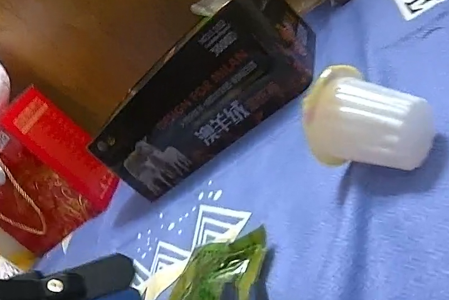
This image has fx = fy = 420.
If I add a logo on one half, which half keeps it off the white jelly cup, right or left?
left
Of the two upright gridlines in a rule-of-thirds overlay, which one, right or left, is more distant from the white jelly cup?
left
